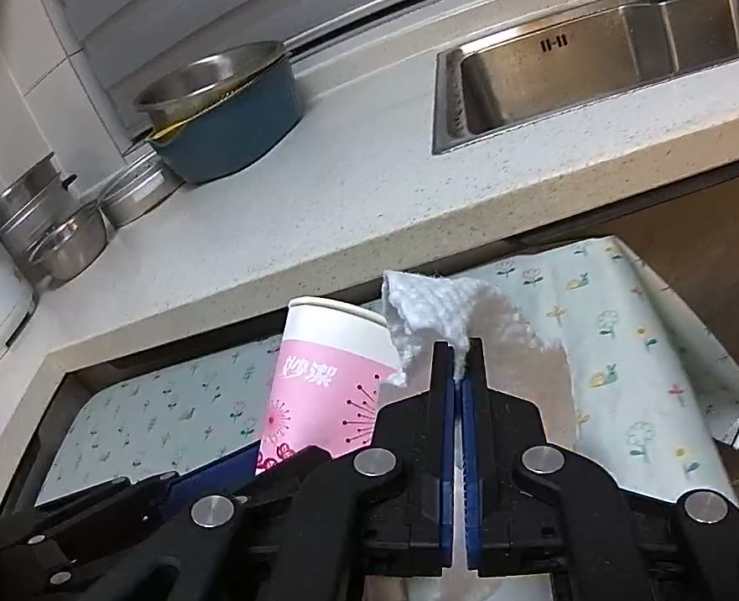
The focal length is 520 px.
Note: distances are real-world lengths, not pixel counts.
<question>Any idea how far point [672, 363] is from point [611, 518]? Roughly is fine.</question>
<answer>265 mm</answer>
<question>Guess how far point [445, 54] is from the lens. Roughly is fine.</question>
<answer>782 mm</answer>
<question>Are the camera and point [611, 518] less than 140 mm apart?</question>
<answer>Yes</answer>
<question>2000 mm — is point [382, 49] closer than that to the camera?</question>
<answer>Yes</answer>
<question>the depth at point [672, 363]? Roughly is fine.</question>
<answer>283 mm</answer>
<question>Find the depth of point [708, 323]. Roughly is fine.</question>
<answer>475 mm</answer>
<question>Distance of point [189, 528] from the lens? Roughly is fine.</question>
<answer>71 mm</answer>
